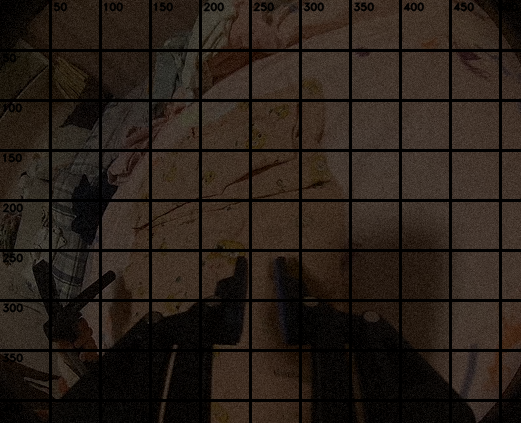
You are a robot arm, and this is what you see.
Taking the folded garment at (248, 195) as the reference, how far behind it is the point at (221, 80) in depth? 18.9 centimeters
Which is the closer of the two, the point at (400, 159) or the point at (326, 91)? the point at (400, 159)
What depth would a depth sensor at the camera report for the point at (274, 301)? 13.8 centimeters
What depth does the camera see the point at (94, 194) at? 48.7 centimeters
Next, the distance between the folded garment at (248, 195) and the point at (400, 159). 14.4 centimeters
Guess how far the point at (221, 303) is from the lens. 7.8 centimeters
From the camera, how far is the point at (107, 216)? 49.9 centimeters
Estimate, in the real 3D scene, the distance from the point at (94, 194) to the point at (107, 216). 9.3 centimeters
